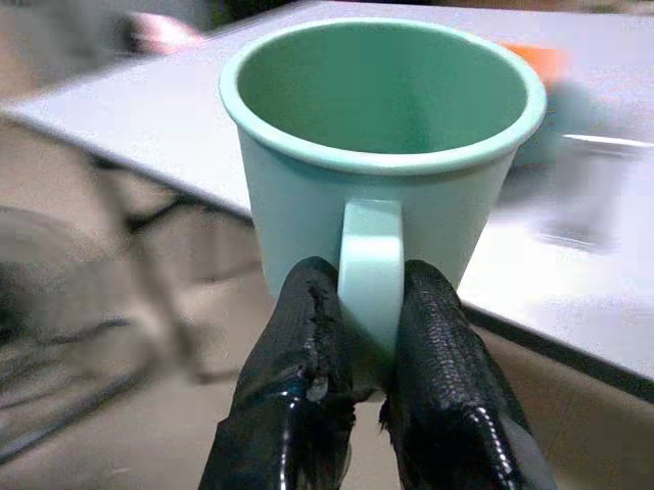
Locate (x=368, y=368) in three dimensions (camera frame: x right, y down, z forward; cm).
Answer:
(0.8, 2.4, 7.8)

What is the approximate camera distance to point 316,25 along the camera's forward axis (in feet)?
0.414

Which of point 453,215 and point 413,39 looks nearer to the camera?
point 453,215

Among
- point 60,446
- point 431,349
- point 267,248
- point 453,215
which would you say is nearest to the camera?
point 431,349

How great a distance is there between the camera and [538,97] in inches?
3.80

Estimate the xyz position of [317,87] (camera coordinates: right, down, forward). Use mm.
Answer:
(-3, -52, 140)

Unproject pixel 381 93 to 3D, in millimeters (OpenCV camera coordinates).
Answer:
(19, -52, 145)

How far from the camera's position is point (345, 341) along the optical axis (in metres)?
0.069

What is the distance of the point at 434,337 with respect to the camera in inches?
2.55

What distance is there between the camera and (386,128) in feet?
0.507

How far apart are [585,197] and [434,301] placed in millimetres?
300

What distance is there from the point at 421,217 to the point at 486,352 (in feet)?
0.125

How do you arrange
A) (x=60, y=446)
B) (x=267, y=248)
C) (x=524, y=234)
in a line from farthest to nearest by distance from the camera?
1. (x=60, y=446)
2. (x=524, y=234)
3. (x=267, y=248)

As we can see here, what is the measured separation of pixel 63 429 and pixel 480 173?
42.91 inches

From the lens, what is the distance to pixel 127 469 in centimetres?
82.4

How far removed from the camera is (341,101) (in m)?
0.147

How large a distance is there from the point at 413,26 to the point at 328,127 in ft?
0.144

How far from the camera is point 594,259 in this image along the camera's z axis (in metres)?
0.267

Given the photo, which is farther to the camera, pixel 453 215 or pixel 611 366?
pixel 611 366

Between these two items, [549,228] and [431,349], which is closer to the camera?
[431,349]

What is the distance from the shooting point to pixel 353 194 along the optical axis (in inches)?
3.46

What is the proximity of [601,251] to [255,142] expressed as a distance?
10.42 inches

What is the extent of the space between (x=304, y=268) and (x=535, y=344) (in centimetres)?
20.0
